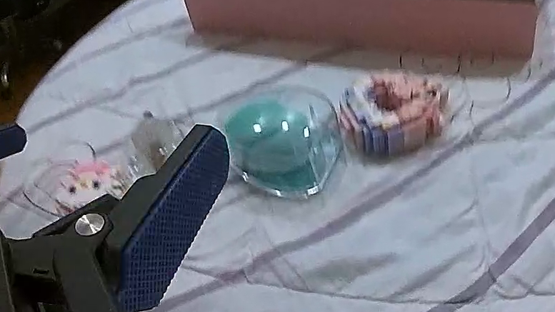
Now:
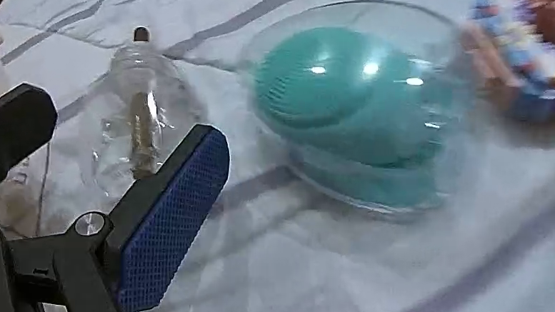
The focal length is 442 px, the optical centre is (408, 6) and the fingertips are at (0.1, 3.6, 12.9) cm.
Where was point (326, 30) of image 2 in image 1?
[263, 104]
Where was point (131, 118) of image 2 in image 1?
[149, 151]
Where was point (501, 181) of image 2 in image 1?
[353, 181]
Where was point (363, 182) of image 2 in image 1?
[277, 180]
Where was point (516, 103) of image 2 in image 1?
[362, 141]
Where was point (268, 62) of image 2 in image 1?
[231, 121]
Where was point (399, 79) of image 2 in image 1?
[296, 125]
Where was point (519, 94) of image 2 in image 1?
[362, 136]
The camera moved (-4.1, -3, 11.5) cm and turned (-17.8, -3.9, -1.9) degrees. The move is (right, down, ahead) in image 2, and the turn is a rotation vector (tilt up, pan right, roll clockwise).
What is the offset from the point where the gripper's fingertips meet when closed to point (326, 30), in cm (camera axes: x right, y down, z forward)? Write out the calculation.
Match in image 1: (263, 104)
Lens distortion: too large to triangulate
Depth by eye ≈ 12.7 cm
Right of the camera = (x - centre x) * depth / focal length = (326 - 408) * 12.7 / 442 = -2.4 cm
Down from the camera = (y - centre y) * depth / focal length = (30 - 6) * 12.7 / 442 = 0.7 cm
From the fingertips = (right, down, depth) - fingertips = (-2.4, 0.7, 12.7) - (0.1, 3.6, 12.9) = (-2.5, -2.9, -0.2) cm
Would the fingertips close on that exact spot? no
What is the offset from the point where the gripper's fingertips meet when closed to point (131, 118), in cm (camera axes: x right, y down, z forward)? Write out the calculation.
Match in image 1: (149, 151)
Lens distortion: too large to triangulate
Depth by eye ≈ 12.8 cm
Right of the camera ≈ -9.7 cm
Down from the camera ≈ 3.9 cm
From the fingertips = (right, down, depth) - fingertips = (-9.7, 3.9, 12.8) - (0.1, 3.6, 12.9) = (-9.8, 0.3, -0.1) cm
Would the fingertips close on that exact spot? no
